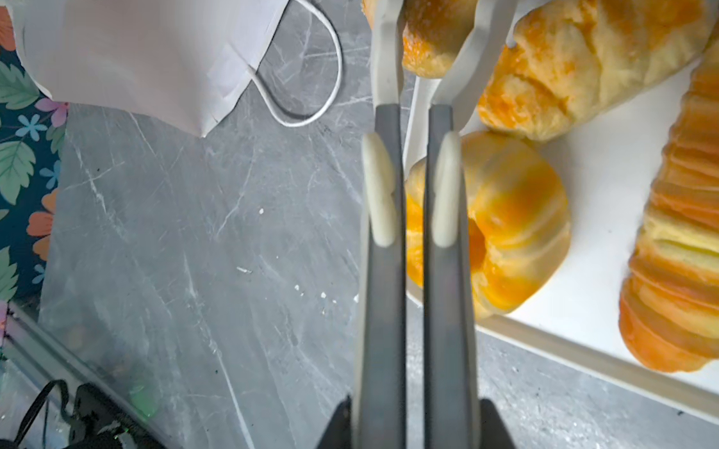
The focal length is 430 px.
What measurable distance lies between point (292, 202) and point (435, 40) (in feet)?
0.78

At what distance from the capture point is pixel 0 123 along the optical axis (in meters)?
0.61

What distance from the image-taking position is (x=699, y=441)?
20.6 centimetres

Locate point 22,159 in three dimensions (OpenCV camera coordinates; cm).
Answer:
(-44.7, -8.8, 63.7)

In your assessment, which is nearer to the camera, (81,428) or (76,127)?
(81,428)

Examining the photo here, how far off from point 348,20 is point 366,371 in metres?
0.30

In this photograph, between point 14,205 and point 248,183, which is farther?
point 14,205

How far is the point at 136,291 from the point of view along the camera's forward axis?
497 millimetres

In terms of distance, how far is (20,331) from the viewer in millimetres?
655

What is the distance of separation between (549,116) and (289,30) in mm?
241

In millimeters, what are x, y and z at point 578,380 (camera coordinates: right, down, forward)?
(123, 81, 238)

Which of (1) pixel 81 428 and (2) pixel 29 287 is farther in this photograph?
(2) pixel 29 287

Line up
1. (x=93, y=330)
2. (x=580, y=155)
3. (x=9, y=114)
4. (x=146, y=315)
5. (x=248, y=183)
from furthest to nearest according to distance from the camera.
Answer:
(x=9, y=114), (x=93, y=330), (x=146, y=315), (x=248, y=183), (x=580, y=155)

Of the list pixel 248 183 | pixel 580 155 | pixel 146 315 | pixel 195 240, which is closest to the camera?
pixel 580 155

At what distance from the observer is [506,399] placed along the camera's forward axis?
263 mm

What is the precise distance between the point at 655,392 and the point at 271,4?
37.2 cm

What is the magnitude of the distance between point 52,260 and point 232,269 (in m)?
0.34

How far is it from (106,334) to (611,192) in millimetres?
531

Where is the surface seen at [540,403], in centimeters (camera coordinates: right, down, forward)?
(10.6, 9.6, 25.1)

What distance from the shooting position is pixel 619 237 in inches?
8.59

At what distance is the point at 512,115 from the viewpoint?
208 mm

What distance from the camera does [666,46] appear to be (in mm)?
167

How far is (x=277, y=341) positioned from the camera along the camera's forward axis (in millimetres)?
376
